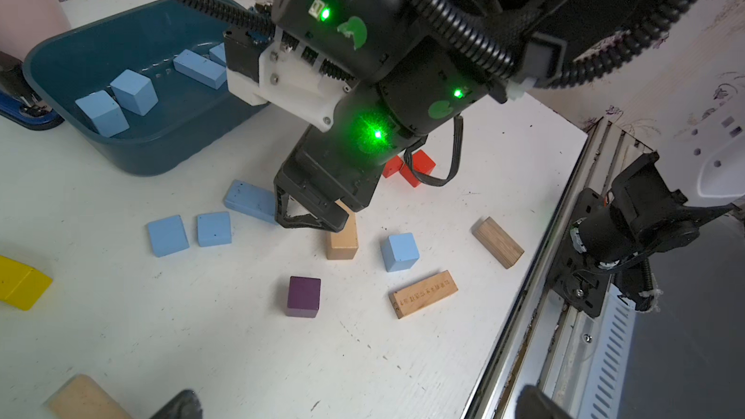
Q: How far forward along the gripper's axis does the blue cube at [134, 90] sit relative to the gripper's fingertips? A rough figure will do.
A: approx. 32 centimetres
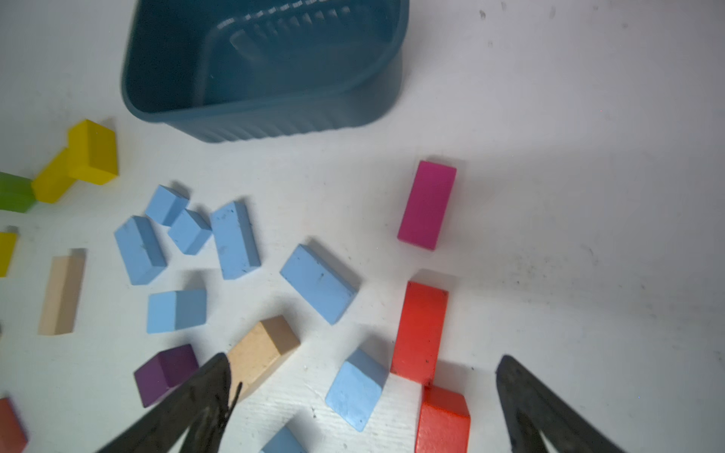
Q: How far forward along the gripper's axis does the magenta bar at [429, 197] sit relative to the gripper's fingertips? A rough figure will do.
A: approx. 12 centimetres
